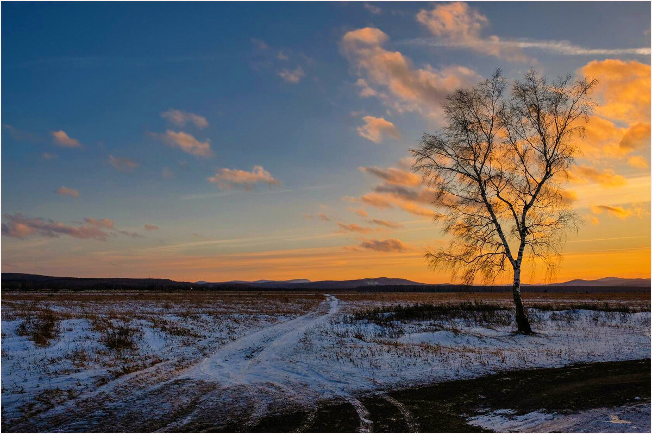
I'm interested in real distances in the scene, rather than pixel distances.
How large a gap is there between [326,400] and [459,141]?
62.2 feet

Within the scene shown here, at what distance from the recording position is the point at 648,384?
11305 millimetres

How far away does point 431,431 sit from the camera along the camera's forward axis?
7836 millimetres

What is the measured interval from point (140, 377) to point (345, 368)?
6.68m

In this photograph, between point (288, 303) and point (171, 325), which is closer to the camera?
point (171, 325)

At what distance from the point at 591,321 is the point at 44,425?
33530 millimetres

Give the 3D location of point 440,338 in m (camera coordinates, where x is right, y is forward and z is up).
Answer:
(6.05, 20.83, -6.39)

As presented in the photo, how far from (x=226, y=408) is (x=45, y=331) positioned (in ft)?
48.3

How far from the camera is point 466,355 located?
16281 millimetres

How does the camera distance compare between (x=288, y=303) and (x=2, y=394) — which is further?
(x=288, y=303)

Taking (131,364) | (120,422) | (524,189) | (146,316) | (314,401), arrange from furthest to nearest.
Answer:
(146,316)
(524,189)
(131,364)
(314,401)
(120,422)

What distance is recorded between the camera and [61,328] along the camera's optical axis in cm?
2003

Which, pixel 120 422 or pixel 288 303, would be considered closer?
pixel 120 422

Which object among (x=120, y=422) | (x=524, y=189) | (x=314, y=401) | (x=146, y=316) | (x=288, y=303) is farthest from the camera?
(x=288, y=303)

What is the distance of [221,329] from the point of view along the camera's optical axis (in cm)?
2469

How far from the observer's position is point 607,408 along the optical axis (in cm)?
920

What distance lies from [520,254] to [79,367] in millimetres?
21816

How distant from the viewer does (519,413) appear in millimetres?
8977

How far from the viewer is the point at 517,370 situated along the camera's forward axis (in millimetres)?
13852

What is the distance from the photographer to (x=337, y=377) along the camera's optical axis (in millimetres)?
12695

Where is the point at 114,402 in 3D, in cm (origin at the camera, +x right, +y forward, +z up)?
(-516, 968, -454)

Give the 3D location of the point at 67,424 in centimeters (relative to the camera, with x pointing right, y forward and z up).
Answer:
(-529, 809, -425)

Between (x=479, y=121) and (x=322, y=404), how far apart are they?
20.3 metres
